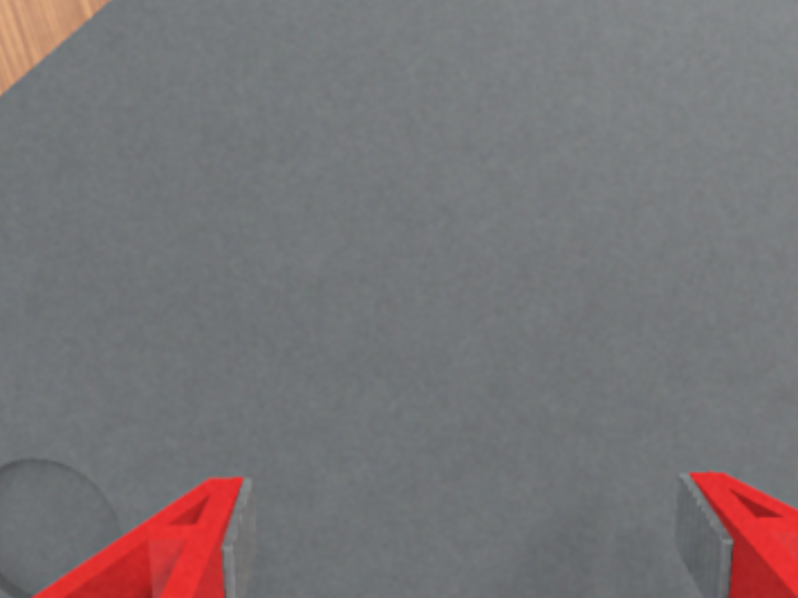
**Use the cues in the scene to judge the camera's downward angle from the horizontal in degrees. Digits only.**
73

